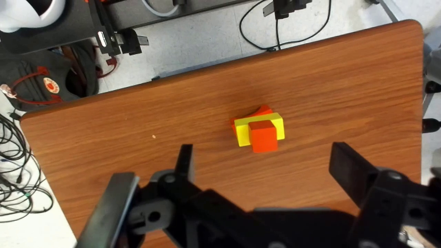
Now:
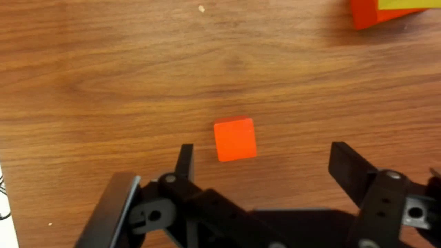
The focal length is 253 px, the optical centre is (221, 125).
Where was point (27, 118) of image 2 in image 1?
[77, 198]
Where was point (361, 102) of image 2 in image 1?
[246, 169]
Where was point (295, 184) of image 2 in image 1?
hidden
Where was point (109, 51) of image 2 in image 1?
[111, 162]
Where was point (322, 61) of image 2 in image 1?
[222, 152]
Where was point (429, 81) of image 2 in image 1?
[281, 154]
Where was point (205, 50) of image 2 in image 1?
[160, 155]
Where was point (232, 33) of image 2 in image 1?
[173, 145]
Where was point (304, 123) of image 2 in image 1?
[219, 182]
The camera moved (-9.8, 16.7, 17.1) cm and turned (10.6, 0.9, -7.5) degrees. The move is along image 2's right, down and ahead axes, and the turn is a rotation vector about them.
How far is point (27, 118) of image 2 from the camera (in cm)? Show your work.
Match in image 1: (77, 198)
Lens distortion: small
Corrected for the turn = (77, 198) rotated by (-10.6, -0.9, 7.5) degrees = (49, 231)
Disparity in y = 231 - 118 = 113 px
Pixels from centre = 231 - 125 = 106 px
Depth = (focal length * move down - pixels from centre * move ahead) / disparity = (253 * 16.7 - 106 * 17.1) / 113 = (4225.1 - 1812.6) / 113 = 2412.5 / 113 = 21.3 cm
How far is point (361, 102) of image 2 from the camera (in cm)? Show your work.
Match in image 1: (246, 169)
Lens distortion: small
Corrected for the turn = (246, 169) rotated by (-10.6, -0.9, 7.5) degrees = (234, 222)
Disparity in x = 234 - 361 = -127 px
Pixels from centre = 234 - 221 = 13 px
Depth = (focal length * move right - pixels from centre * move ahead) / disparity = (253 * (-9.8) - 13 * 17.1) / (-127) = (-2479.4 - 222.3) / (-127) = -2701.7 / (-127) = 21.3 cm
